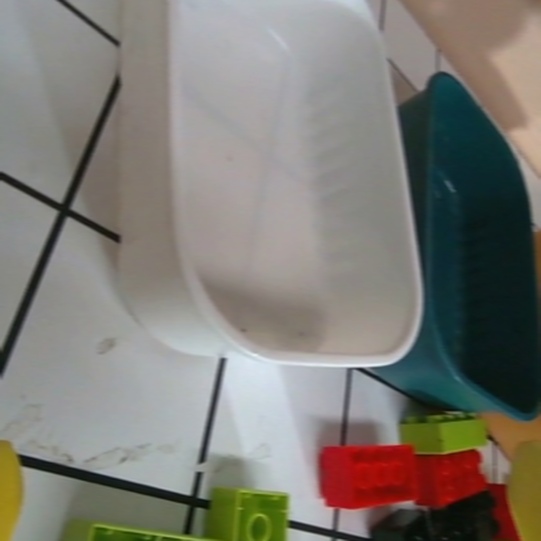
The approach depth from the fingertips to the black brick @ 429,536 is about 0.14 m.
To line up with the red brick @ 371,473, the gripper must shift right.
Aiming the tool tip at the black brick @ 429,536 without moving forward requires 0.10 m right and 0.20 m down.
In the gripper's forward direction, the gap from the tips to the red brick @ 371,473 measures 0.14 m.
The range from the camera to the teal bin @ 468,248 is 0.46 m.
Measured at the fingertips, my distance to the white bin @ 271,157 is 0.25 m.
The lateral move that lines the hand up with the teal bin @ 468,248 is 0.19 m right.
